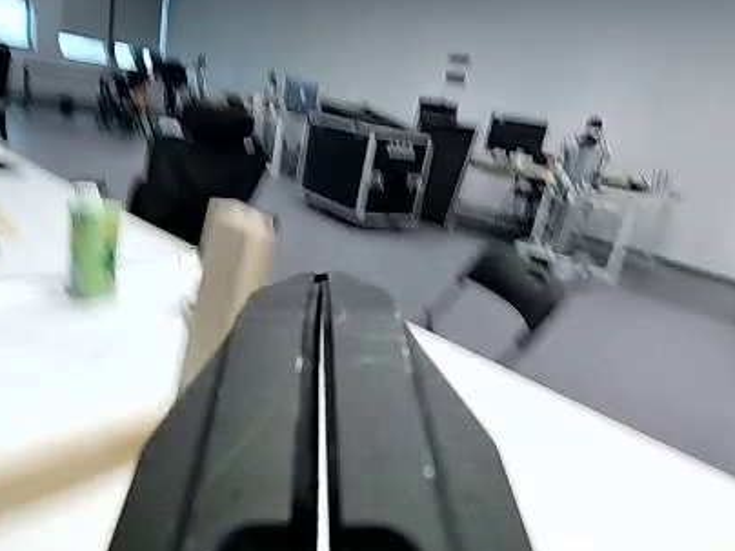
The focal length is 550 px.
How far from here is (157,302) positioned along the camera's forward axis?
0.720 metres

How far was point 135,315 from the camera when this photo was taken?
26.44 inches

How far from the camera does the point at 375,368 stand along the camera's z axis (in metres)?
0.070

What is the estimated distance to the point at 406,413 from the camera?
6.4 cm

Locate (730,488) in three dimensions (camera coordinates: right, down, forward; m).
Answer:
(0.352, 0.207, 0.587)

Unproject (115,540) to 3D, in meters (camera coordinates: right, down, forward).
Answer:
(-0.025, 0.026, 0.054)

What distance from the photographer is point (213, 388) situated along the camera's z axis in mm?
67

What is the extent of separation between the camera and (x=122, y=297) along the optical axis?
0.715 metres

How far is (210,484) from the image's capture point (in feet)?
0.186

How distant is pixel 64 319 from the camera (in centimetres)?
62.8

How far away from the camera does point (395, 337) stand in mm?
75
